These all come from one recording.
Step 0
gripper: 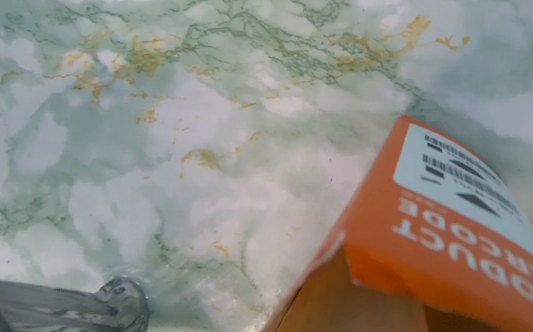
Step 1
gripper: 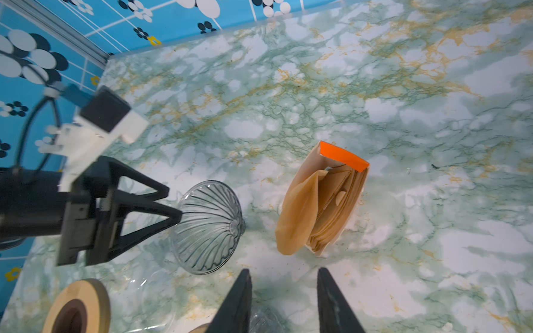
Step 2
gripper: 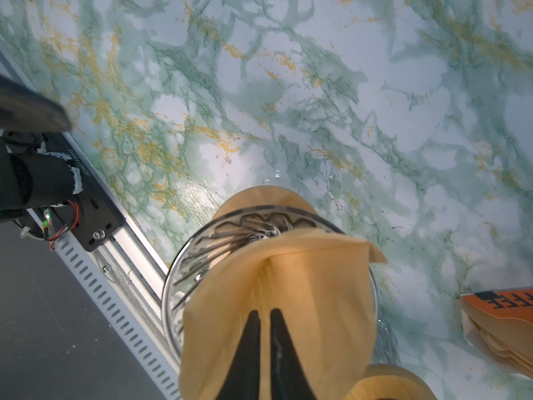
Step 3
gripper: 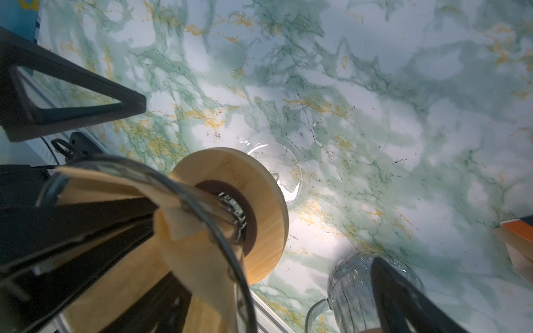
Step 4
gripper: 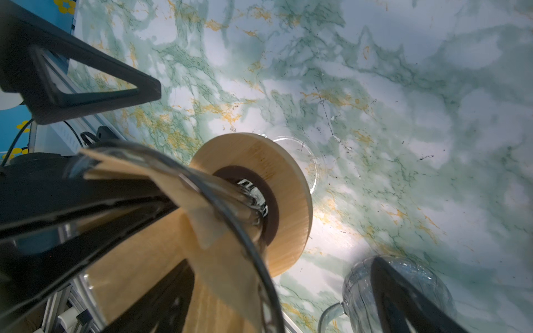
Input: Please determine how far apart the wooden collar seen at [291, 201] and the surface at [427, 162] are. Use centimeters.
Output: 16.2 centimetres.
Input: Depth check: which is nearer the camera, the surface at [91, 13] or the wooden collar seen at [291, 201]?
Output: The wooden collar seen at [291, 201].
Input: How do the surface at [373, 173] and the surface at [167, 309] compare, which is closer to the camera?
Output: The surface at [167, 309].
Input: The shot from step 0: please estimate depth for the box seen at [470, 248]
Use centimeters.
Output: 7.1 centimetres.
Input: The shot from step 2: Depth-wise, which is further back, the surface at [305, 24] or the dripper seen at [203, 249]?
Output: The surface at [305, 24].
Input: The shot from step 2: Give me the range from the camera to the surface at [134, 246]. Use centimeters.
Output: 32.3 centimetres.
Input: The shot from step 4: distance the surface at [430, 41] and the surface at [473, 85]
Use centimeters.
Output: 5.4 centimetres.
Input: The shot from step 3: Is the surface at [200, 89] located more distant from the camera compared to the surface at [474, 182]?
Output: Yes.
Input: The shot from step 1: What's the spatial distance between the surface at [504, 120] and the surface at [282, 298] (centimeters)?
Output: 36.8 centimetres.
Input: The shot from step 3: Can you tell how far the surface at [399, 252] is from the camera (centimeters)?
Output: 22.6 centimetres.
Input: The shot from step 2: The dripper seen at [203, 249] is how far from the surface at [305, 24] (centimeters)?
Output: 27.8 centimetres.
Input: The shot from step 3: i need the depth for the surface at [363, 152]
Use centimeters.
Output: 21.4 centimetres.
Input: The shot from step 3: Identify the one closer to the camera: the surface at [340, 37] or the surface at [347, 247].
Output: The surface at [340, 37].
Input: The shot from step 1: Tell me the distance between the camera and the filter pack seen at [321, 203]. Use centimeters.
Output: 21.3 centimetres.
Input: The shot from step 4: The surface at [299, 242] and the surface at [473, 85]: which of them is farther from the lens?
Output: The surface at [473, 85].
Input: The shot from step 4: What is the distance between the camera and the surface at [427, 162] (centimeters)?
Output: 19.1 centimetres.
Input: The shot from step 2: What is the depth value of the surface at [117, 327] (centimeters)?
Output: 34.0 centimetres.
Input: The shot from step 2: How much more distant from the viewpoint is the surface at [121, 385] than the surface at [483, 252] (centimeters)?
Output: 7.4 centimetres.
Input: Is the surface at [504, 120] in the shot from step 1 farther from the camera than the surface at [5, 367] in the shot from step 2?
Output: No.
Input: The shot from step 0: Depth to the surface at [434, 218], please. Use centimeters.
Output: 7.7 centimetres.
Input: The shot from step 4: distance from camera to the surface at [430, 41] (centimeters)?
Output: 17.3 centimetres.
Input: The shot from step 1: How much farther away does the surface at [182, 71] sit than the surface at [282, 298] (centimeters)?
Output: 23.8 centimetres.
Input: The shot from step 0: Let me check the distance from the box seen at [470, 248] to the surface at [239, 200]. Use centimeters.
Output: 14.8 centimetres.
